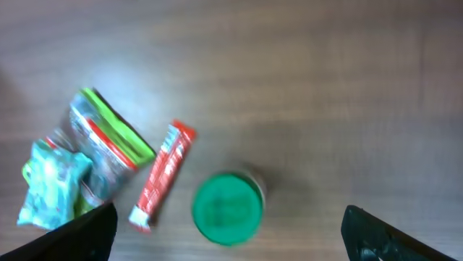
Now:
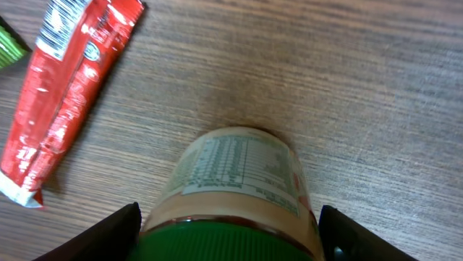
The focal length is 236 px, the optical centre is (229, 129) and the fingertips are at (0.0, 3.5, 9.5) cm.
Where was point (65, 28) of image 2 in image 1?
[171, 141]
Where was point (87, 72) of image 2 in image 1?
[177, 157]
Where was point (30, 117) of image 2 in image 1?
[153, 178]
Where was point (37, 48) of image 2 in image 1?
[161, 149]
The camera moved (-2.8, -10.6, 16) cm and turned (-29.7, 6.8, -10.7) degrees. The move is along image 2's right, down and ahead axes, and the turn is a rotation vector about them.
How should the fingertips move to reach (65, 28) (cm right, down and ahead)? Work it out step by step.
Same point in image 1: (171, 141)
Lens distortion: small
With the camera's turn undone = (171, 141) rotated by (29.7, -6.8, 10.7) degrees = (141, -9)
Disparity in x = 141 - 65 = 76 px
Pixels from centre = 141 - 229 = -88 px
Depth = (focal length * move right - pixels from centre * move ahead) / disparity = (236 * (-2.8) - (-88) * 16) / 76 = (-660.8 - (-1408)) / 76 = 747.2 / 76 = 9.8 cm
Right of the camera ~ -7.0 cm
Down from the camera ~ -4.3 cm
Offset = (right, down, depth) - fingertips = (-7.0, -4.3, 9.8) - (0.0, 3.5, 9.5) = (-7.0, -7.8, 0.3) cm
Between the fingers? no
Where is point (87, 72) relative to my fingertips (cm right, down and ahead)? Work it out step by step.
Same point in image 1: (177, 157)
Lens distortion: small
With the camera's turn undone = (177, 157) rotated by (29.7, -6.8, 10.7) degrees = (148, 13)
Disparity in x = 148 - 87 = 61 px
Pixels from centre = 148 - 229 = -81 px
Depth = (focal length * move right - pixels from centre * move ahead) / disparity = (236 * (-2.8) - (-81) * 16) / 61 = (-660.8 - (-1296)) / 61 = 635.2 / 61 = 10.4 cm
Right of the camera = (x - centre x) * depth / focal length = (87 - 229) * 10.4 / 236 = -6.3 cm
Down from the camera = (y - centre y) * depth / focal length = (72 - 129) * 10.4 / 236 = -2.5 cm
Offset = (right, down, depth) - fingertips = (-6.3, -2.5, 10.4) - (0.0, 3.5, 9.5) = (-6.3, -6.0, 0.9) cm
Between the fingers? no
